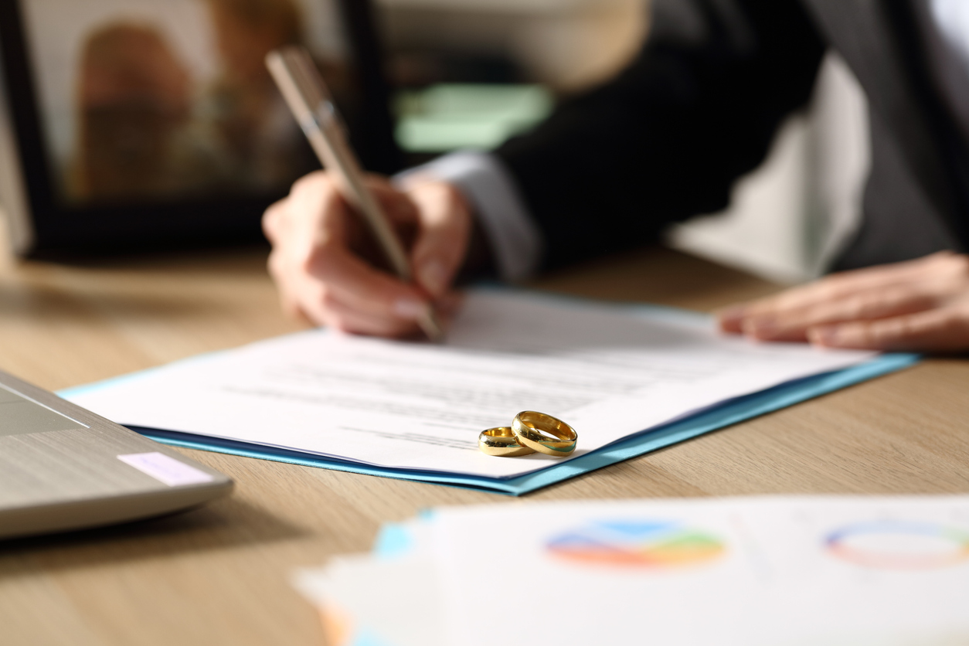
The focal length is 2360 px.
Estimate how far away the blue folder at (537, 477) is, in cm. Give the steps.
Endpoints: (144, 435), (920, 359)
Real size ≈ 21.8 cm
Apparent size = √((920 − 144)² + (435 − 359)²) = 780 px
Distance = focal length × real size / apparent size = 2360 × 21.8 / 780 = 66.0 cm
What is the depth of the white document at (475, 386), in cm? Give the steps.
Endpoints: (72, 401), (872, 356)
Real size ≈ 24.1 cm
Apparent size = √((872 − 72)² + (401 − 356)²) = 801 px
Distance = focal length × real size / apparent size = 2360 × 24.1 / 801 = 71.0 cm
